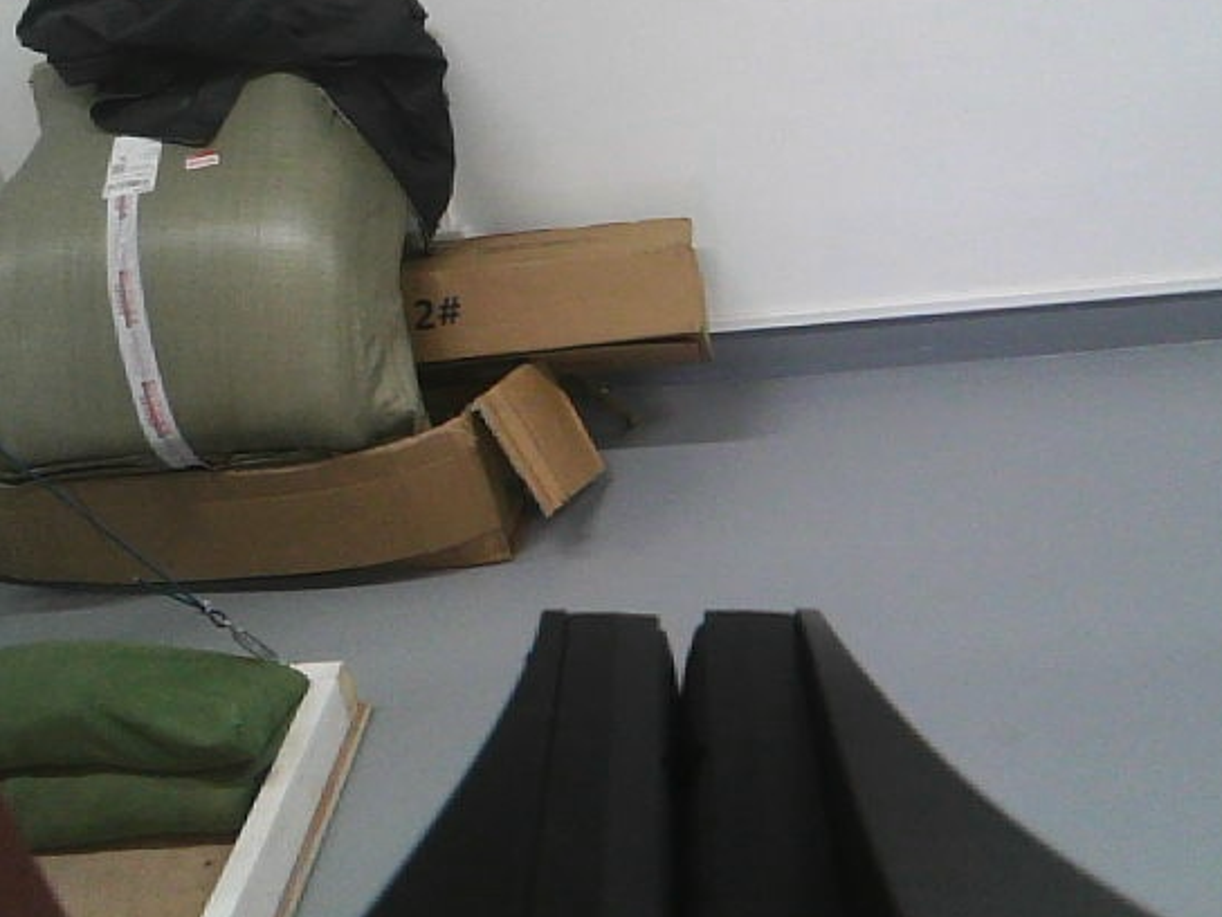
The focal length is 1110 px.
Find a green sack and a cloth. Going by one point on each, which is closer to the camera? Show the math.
Green sack: pixel (79, 702), depth ≈ 121.9 cm
Cloth: pixel (158, 16), depth ≈ 157.0 cm
Compare the depths: 121.9 < 157.0
Closer: green sack
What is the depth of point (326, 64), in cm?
165.0
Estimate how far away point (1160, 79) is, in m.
1.85
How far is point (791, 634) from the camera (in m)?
0.13
